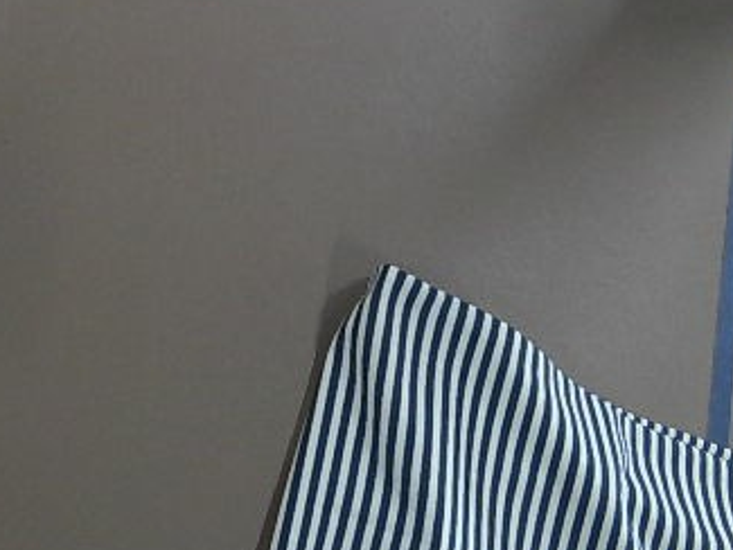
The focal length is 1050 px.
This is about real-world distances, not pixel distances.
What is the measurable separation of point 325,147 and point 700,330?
167 millimetres

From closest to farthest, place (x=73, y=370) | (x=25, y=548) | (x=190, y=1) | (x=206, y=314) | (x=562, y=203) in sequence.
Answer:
(x=25, y=548)
(x=73, y=370)
(x=206, y=314)
(x=190, y=1)
(x=562, y=203)

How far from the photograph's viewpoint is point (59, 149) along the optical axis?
35.7 centimetres

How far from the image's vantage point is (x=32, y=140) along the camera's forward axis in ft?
1.163

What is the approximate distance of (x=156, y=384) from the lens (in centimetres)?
34.5

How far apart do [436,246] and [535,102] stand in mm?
81

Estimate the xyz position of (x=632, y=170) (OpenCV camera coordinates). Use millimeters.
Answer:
(108, -43, 444)

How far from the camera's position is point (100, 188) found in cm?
35.9

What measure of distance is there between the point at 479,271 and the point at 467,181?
1.45 inches

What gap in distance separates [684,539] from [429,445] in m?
0.104

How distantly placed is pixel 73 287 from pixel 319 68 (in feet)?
0.427

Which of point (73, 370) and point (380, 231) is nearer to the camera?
point (73, 370)

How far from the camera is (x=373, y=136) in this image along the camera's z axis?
1.328ft

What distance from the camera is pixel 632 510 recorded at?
0.392 m

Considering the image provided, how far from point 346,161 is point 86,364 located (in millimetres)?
126

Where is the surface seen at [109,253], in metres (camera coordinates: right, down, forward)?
(-0.088, -0.007, 0.353)

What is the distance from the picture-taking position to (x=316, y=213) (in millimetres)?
387

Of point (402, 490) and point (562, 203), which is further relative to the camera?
point (562, 203)

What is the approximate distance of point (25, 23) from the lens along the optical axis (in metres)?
0.366

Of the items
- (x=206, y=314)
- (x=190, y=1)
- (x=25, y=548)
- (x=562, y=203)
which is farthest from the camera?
(x=562, y=203)

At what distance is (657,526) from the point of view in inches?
15.49

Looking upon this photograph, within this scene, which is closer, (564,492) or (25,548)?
(25,548)

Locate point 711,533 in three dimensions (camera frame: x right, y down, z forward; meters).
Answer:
(0.127, 0.096, 0.401)
